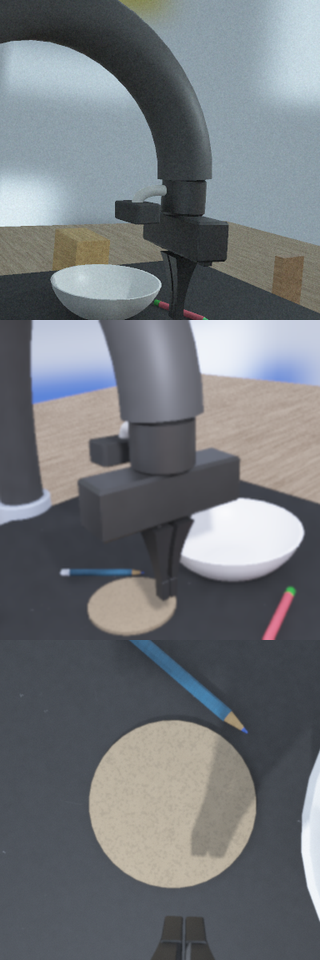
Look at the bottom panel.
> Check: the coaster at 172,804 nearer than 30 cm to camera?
yes
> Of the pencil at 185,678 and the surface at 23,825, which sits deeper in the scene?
the surface at 23,825
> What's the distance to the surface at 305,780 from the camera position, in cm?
15.1 cm
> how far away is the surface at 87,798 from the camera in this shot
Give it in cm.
16.9 cm
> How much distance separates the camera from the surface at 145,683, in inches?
6.4 in
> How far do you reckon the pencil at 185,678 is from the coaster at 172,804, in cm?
7.0 cm
